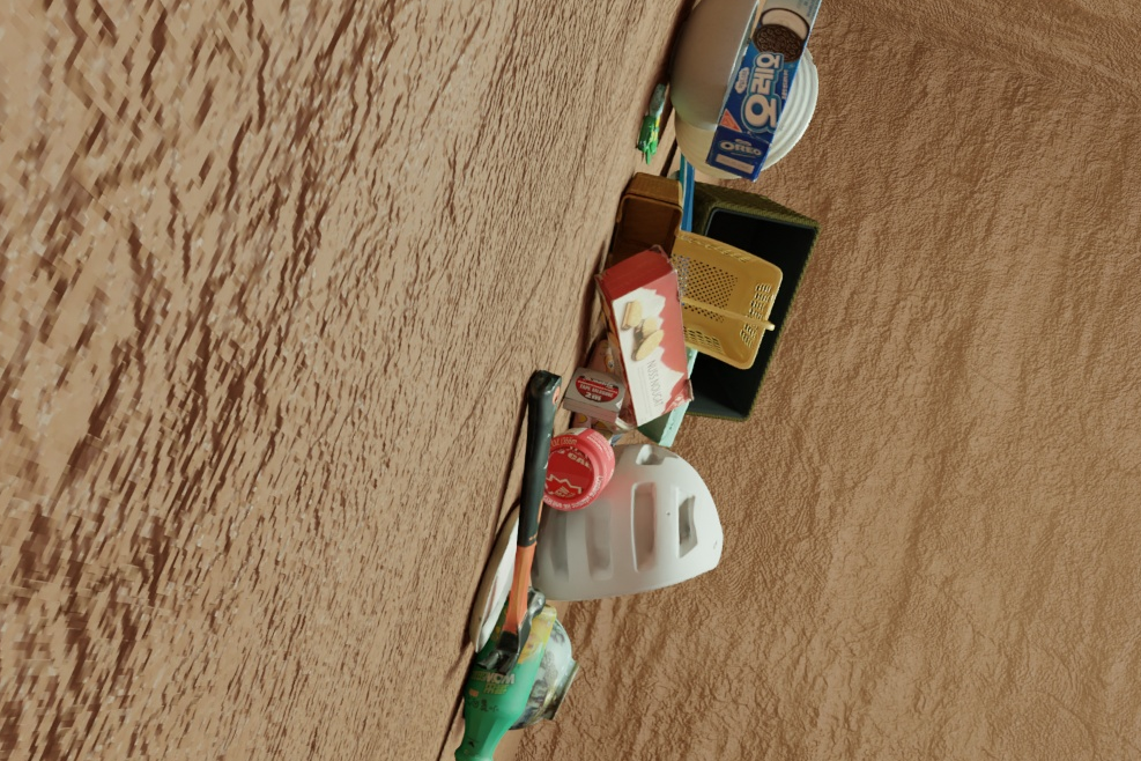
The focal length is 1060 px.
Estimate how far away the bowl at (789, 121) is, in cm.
116.2
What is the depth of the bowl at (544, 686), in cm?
124.9
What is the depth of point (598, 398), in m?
1.135
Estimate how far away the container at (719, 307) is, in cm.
121.3
